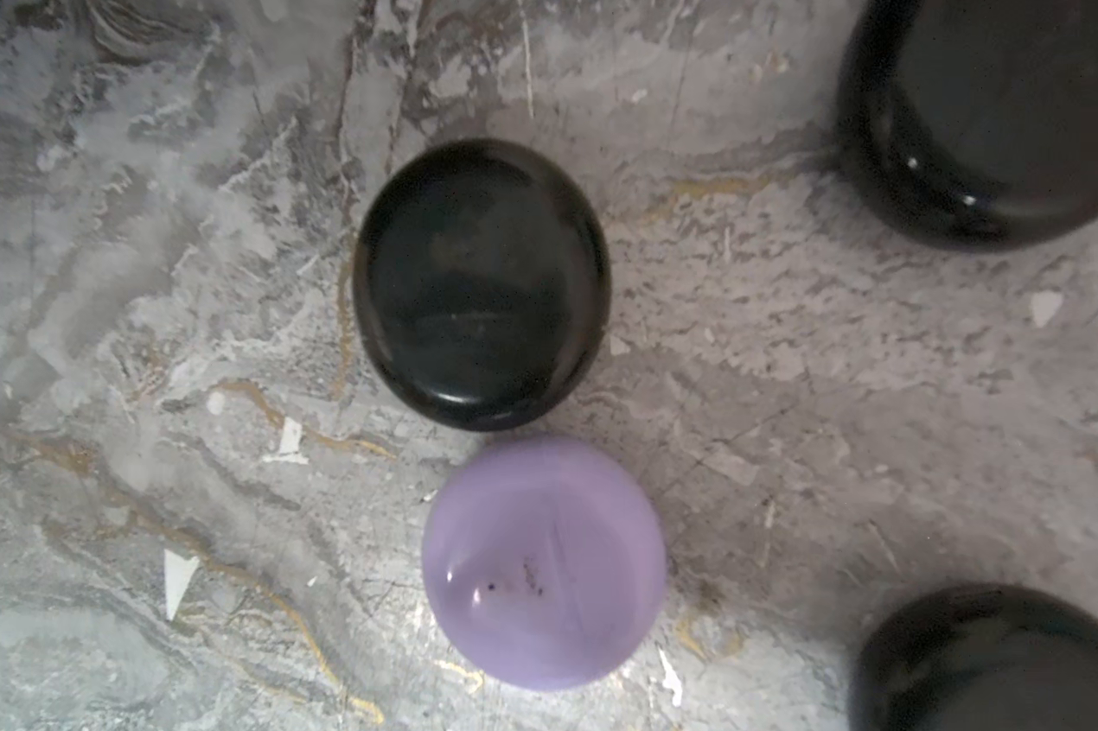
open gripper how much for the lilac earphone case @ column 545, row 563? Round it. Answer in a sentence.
I'd put it at 5 cm.
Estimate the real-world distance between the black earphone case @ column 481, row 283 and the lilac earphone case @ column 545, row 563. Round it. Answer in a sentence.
I get 5 cm.
